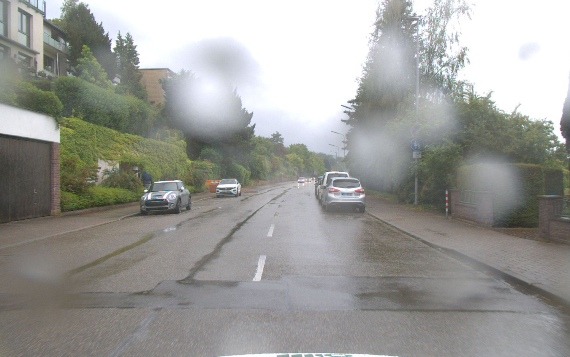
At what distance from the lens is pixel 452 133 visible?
21006 millimetres

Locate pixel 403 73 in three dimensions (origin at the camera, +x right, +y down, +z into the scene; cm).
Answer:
(810, -691, 3399)

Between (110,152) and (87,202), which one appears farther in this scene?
(110,152)

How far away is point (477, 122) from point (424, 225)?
6417mm

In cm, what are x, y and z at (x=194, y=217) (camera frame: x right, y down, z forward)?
(-363, 150, 1819)

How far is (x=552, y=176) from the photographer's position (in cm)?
1636

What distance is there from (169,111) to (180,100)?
4372 mm

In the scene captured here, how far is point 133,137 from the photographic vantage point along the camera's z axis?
106 ft

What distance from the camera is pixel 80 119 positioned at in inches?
970

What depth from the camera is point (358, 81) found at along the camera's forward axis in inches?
1371

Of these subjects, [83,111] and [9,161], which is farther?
[83,111]

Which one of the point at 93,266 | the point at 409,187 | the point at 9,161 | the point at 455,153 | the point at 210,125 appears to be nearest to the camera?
the point at 93,266

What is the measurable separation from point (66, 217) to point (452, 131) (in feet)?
54.2

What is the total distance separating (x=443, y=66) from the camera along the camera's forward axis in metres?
33.9

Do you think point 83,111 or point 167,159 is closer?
point 83,111

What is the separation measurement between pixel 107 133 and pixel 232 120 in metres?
38.4

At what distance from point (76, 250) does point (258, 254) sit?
4.02m

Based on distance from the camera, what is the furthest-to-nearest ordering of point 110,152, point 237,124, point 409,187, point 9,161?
point 237,124
point 110,152
point 409,187
point 9,161

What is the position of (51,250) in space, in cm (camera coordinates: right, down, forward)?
(-530, 158, 1067)

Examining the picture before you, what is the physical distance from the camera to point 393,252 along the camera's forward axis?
9.65m

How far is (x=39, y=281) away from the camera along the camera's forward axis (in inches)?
277

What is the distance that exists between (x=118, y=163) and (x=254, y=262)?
2332cm

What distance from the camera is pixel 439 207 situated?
20.9m
